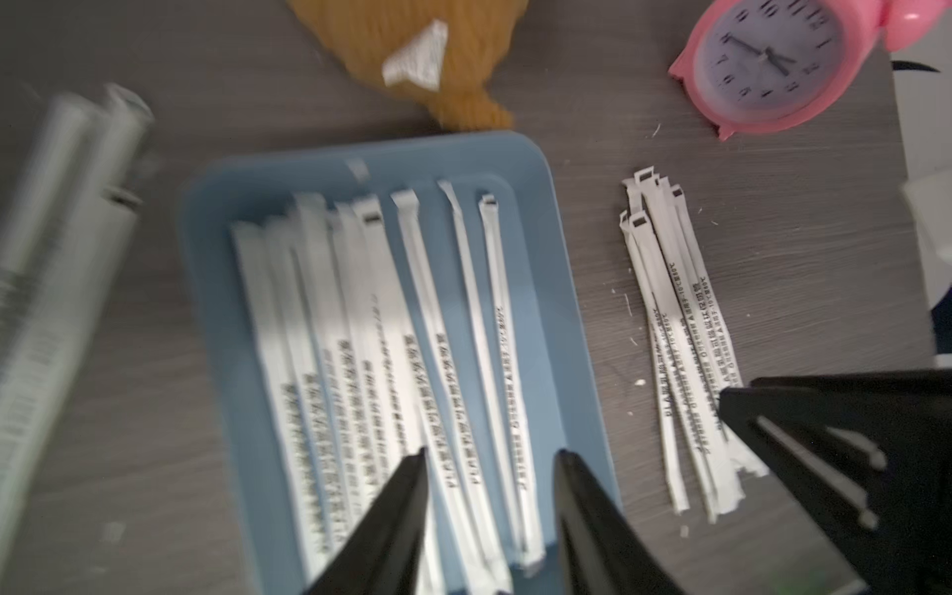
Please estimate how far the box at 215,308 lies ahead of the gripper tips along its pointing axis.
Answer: 7.6cm
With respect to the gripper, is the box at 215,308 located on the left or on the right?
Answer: left
